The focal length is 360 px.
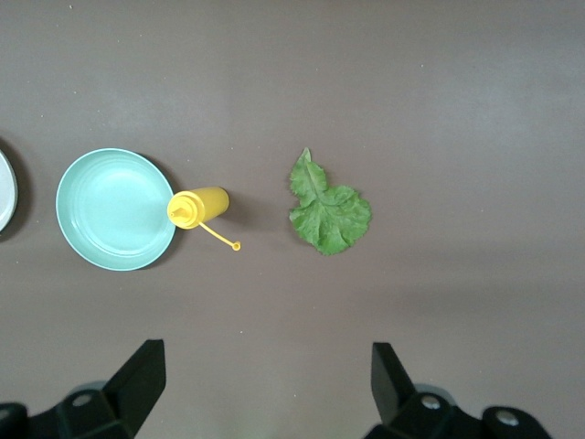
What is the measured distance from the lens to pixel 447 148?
547mm

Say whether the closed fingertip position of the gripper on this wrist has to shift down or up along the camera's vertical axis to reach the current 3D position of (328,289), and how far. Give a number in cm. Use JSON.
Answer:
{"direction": "down", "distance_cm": 5.5}

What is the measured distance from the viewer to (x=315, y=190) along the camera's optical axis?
0.560 meters

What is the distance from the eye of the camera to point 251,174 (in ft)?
1.867

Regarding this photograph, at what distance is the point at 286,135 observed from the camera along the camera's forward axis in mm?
557

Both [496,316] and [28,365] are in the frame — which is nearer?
[496,316]

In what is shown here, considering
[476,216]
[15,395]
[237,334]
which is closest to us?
[476,216]

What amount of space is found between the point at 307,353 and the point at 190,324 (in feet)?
0.689

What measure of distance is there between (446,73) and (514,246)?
0.294 m

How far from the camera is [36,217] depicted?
59.8cm

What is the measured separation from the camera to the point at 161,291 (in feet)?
1.995

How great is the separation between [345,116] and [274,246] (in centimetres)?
23.6

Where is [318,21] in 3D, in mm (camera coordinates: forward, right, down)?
(527, 36, -300)

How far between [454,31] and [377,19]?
4.53 inches

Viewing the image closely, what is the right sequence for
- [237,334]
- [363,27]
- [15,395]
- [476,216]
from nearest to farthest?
[363,27], [476,216], [237,334], [15,395]

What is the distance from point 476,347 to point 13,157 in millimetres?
841

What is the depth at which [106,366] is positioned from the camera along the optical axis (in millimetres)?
636

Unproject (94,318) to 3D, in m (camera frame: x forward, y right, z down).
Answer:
(0.622, -0.355, 0.173)

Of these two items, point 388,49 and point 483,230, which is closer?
point 388,49

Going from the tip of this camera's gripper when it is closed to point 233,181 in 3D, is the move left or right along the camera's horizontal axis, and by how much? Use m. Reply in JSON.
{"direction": "left", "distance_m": 0.088}

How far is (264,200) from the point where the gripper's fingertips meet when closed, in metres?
0.423

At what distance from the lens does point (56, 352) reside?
2.089ft

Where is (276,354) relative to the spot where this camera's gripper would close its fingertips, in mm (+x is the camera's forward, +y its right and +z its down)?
(452, -21, 173)

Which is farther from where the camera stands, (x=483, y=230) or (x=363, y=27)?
(x=483, y=230)

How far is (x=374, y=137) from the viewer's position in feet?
1.806

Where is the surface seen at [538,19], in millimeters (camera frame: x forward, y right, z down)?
(512, 356, -294)

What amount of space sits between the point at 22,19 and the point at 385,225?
65.5cm
